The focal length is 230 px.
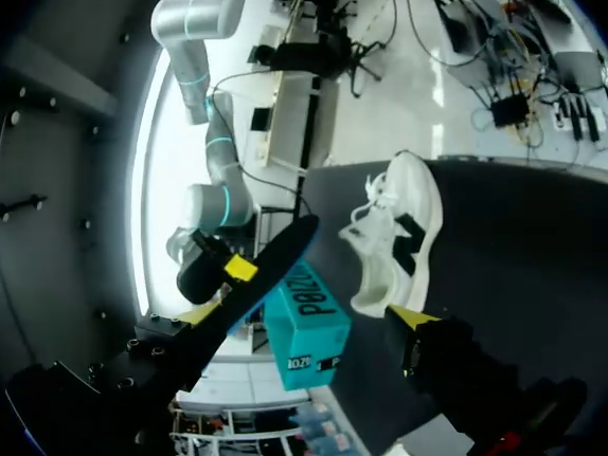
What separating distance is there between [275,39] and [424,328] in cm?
398.6

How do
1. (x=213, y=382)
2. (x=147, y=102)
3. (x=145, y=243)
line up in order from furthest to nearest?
(x=145, y=243) > (x=213, y=382) > (x=147, y=102)

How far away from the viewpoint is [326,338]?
53.1 centimetres

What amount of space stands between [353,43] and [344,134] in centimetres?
102.4

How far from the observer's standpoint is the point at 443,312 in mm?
292

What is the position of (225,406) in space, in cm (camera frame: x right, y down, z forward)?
(-106.5, 242.6, 216.5)

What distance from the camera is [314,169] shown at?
3.052 feet

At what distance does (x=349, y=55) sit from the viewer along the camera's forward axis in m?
1.564

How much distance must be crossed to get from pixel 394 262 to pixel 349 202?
0.334 m

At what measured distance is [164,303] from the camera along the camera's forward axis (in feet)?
10.382

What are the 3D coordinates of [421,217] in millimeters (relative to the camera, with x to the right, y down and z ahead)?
(183, -16, 316)

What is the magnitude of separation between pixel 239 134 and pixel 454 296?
3.161 metres

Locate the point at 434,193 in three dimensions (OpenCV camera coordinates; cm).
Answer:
(21.0, -5.5, 31.3)

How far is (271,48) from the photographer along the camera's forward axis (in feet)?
4.615

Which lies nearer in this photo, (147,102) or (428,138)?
(428,138)

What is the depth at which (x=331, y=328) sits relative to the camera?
52.4cm

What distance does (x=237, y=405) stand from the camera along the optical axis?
2220 millimetres

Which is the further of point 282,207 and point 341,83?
point 282,207

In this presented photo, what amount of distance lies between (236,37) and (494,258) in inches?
156.31

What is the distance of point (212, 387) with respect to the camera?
2387mm

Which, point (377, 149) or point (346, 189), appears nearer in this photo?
point (346, 189)

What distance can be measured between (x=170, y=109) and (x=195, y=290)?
11.056 feet

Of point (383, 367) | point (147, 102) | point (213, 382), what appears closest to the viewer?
point (383, 367)
